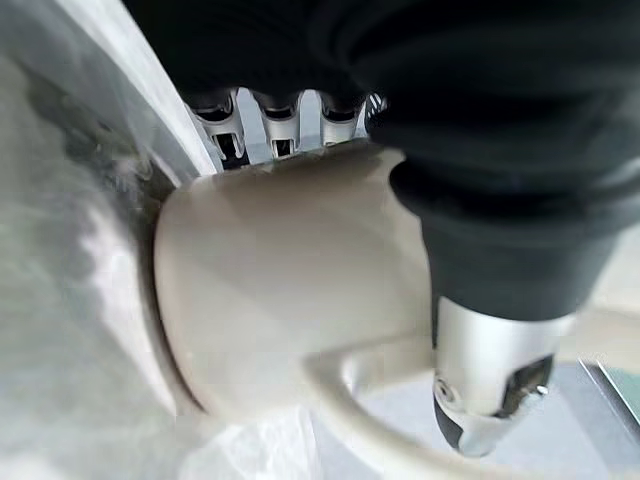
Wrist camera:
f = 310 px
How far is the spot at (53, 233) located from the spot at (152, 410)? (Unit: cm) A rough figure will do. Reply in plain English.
Best guess: 5 cm.
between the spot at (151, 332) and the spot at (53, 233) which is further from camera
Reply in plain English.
The spot at (151, 332) is further away.
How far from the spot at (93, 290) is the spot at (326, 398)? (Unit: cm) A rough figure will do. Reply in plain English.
Straight line: 6 cm.
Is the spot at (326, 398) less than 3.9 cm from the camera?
Nope
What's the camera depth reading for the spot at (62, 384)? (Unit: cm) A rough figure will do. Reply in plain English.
Estimated at 6 cm.
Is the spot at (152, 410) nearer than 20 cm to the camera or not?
Yep
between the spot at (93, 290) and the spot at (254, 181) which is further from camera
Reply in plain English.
It's the spot at (254, 181).
